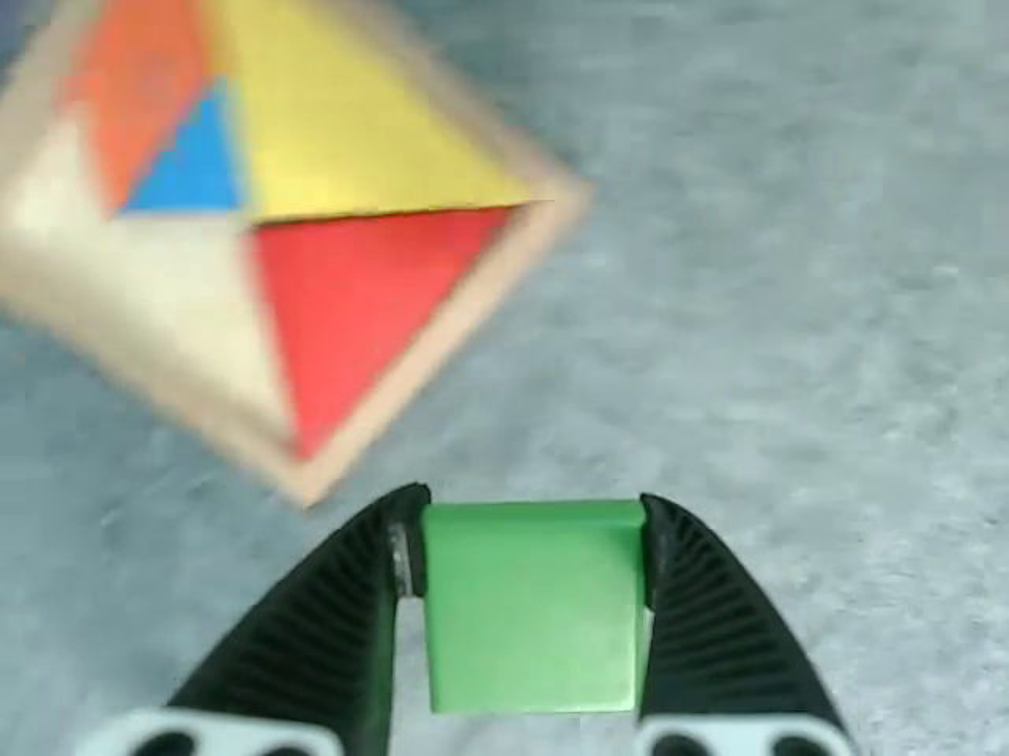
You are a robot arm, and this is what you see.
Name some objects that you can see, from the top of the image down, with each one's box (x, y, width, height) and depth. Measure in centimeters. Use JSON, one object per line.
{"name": "yellow triangle block", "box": [208, 0, 320, 220], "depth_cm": 17.5}
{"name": "orange parallelogram block", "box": [65, 0, 145, 211], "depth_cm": 17.0}
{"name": "wooden puzzle tray", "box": [0, 0, 590, 506], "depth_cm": 18.4}
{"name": "blue triangle block", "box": [121, 82, 120, 131], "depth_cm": 17.8}
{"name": "red triangle block", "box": [255, 208, 254, 249], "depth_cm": 19.0}

